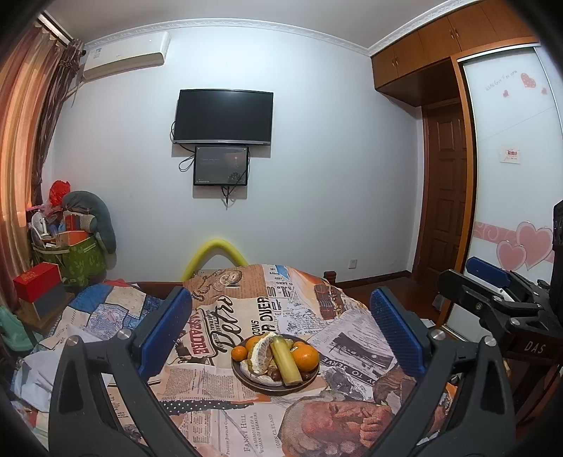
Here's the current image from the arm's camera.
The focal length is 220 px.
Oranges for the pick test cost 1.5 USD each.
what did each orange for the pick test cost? 1.5 USD
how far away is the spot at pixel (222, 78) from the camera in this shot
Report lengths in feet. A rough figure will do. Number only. 5
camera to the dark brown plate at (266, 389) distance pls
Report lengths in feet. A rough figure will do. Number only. 1
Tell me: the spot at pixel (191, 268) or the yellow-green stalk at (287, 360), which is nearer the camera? yellow-green stalk at (287, 360)
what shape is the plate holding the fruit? round
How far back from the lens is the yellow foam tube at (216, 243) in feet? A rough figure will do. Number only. 5
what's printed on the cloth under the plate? It has a newspaper-style print with text and pictures.
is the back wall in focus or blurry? The back wall looks reasonably sharp and in focus.
